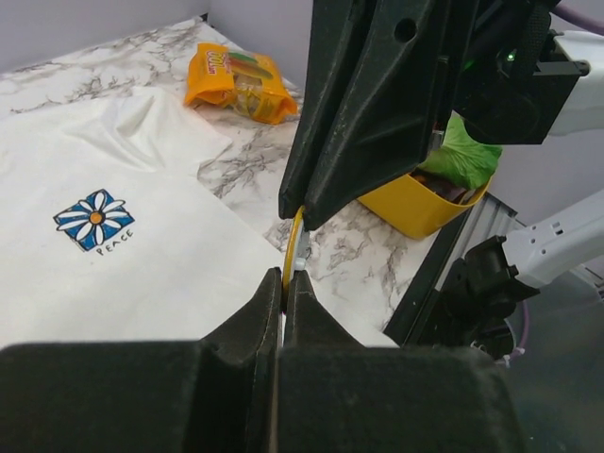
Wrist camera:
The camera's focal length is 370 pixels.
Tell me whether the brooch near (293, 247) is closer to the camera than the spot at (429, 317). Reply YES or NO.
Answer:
YES
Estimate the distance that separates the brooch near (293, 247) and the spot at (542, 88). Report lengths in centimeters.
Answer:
20 cm
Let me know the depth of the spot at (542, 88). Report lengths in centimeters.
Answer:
23 cm
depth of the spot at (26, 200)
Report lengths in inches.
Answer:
18 in
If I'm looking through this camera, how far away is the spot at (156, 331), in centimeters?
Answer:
43 cm
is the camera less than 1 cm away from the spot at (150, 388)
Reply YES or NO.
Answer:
NO
